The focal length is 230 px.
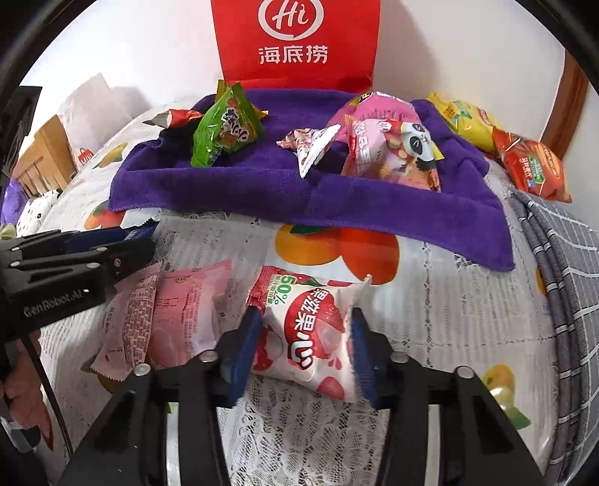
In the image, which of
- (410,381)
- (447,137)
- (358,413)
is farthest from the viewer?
(447,137)

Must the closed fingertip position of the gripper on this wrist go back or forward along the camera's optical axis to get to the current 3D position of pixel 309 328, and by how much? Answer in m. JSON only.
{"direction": "back", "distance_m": 0.027}

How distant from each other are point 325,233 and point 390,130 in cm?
9.1

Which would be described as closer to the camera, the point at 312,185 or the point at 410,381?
the point at 410,381

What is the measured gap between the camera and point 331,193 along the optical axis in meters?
0.14

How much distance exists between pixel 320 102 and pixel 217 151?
0.17 metres

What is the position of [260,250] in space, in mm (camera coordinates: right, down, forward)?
(-29, -2, 148)

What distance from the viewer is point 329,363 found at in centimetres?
9.7

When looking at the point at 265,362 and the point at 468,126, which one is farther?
the point at 468,126

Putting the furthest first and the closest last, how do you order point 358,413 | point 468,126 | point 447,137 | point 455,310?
point 468,126
point 447,137
point 455,310
point 358,413

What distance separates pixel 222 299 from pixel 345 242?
0.09m

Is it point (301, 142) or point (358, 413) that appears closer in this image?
point (358, 413)

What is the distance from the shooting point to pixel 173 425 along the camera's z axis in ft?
0.28

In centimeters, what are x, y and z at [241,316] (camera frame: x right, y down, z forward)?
(-3.6, 3.6, 12.7)

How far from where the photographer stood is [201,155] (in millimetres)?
184

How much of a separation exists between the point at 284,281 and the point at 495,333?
0.493ft

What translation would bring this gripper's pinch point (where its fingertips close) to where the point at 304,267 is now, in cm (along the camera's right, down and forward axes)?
(-0.1, -2.8, 1.3)

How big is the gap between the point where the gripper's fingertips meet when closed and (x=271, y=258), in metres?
0.04

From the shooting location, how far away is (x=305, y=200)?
0.15 metres

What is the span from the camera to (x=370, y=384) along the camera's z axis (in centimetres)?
6.9

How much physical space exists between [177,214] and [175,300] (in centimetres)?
8.8

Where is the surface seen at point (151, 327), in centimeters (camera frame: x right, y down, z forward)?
(-8.4, 4.0, 10.1)

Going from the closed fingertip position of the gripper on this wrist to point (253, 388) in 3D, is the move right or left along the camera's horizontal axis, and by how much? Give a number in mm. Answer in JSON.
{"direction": "left", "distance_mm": 28}

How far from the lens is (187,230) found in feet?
0.52

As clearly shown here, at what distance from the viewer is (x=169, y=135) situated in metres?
0.19

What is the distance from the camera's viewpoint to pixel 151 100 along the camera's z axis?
1.215 feet

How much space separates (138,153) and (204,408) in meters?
0.24
